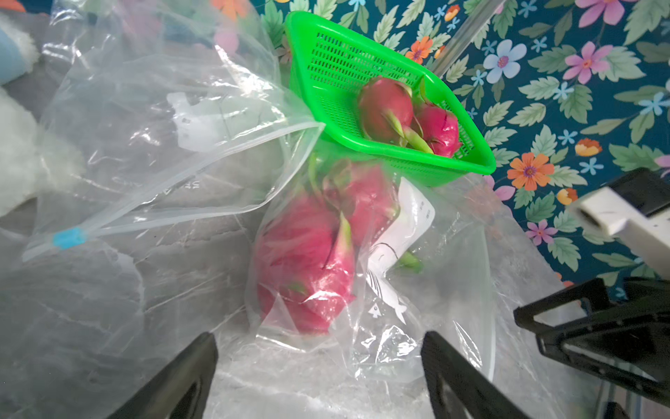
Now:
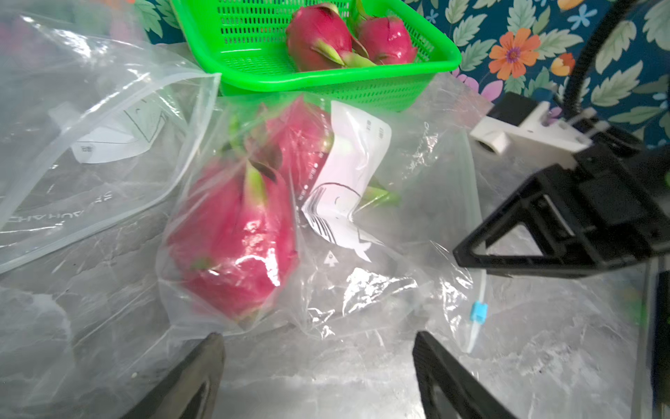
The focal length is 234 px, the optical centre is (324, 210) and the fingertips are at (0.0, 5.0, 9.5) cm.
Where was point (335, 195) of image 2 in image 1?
[382, 253]
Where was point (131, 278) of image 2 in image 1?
[199, 265]
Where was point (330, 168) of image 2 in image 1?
[389, 232]
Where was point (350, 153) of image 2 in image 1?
[405, 223]
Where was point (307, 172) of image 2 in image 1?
[373, 231]
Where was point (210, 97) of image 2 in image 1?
[312, 140]
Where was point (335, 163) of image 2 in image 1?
[393, 229]
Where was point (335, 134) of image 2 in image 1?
[400, 207]
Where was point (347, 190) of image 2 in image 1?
[391, 252]
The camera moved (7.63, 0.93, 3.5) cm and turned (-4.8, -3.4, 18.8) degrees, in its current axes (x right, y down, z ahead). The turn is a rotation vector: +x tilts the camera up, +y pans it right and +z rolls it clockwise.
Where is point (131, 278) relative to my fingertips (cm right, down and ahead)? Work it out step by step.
Match in image 1: (199, 265)
Lens distortion: small
Without the rotation = (199, 265) rotated by (4.8, 3.4, -18.8) degrees = (238, 277)
Shift in x = 238 - 131 = 107 px
Pixels from centre = 238 - 324 = -86 px
Depth = (focal length * move right - pixels from centre * move ahead) / shift = (234 * 7.63 - (-86) * 3.5) / 107 = (1785.42 - (-301)) / 107 = 2086.42 / 107 = 19.5 cm
Right of the camera: about -16.1 cm
Down from the camera: about 5.3 cm
From the fingertips = (right, down, depth) - fingertips = (-16.1, 5.3, 19.5) - (0.0, 5.0, 9.5) = (-16.1, 0.3, 10.0) cm
Between the fingers? no
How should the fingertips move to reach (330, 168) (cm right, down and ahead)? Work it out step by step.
Match in image 1: (389, 232)
Lens distortion: small
Without the rotation = (389, 232) rotated by (4.8, 3.4, -18.8) degrees = (404, 188)
Shift in x = 404 - 330 = 74 px
Pixels from centre = 404 - 324 = 80 px
Depth = (focal length * move right - pixels from centre * move ahead) / shift = (234 * 7.63 - 80 * 3.5) / 74 = (1785.42 - 280) / 74 = 1505.42 / 74 = 20.3 cm
Right of the camera: about 0.5 cm
Down from the camera: about -3.5 cm
From the fingertips = (right, down, depth) - fingertips = (0.5, -3.5, 20.3) - (0.0, 5.0, 9.5) = (0.5, -8.5, 10.8) cm
Between the fingers? no
